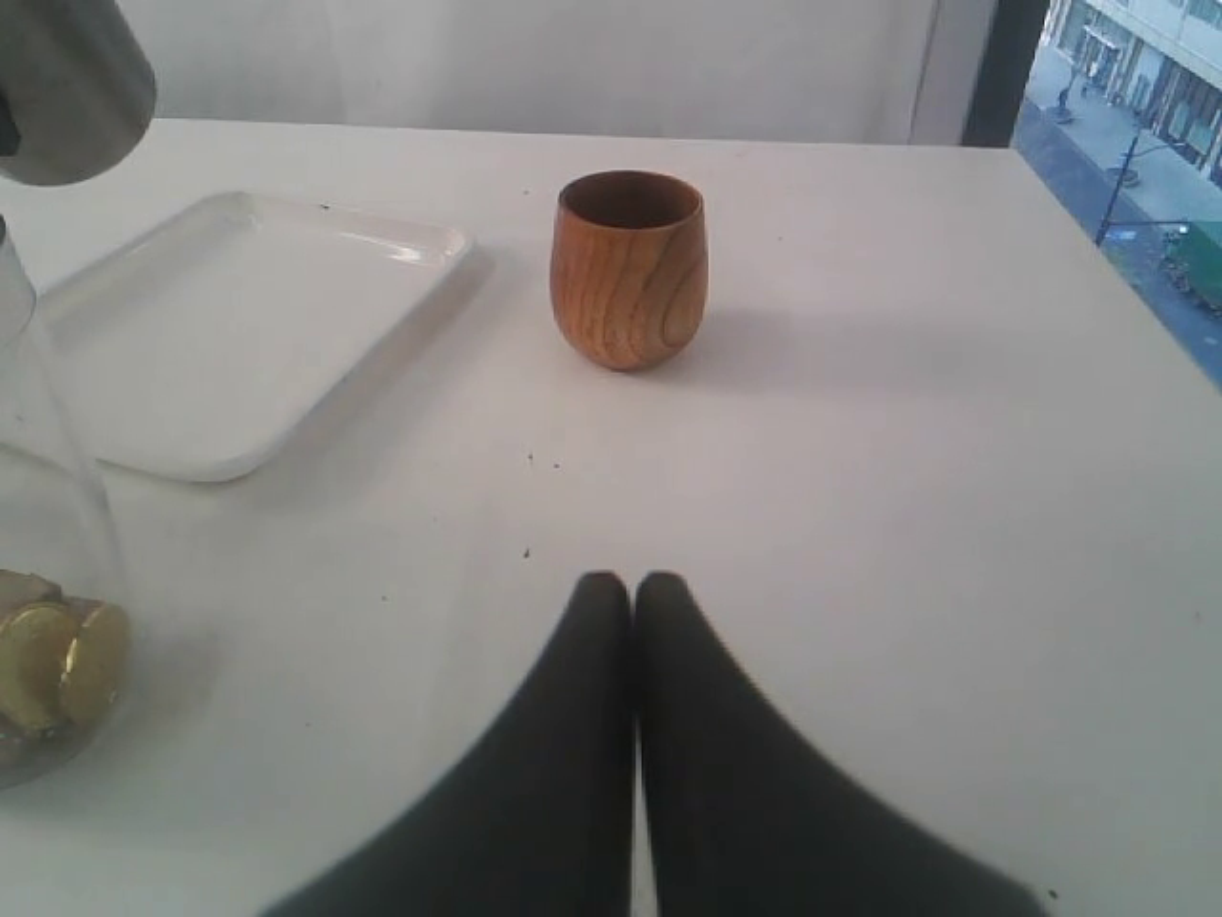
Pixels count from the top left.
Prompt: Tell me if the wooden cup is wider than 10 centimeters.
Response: Nope

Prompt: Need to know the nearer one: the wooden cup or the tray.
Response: The wooden cup

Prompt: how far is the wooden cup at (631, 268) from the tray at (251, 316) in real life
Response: 21.2 centimeters

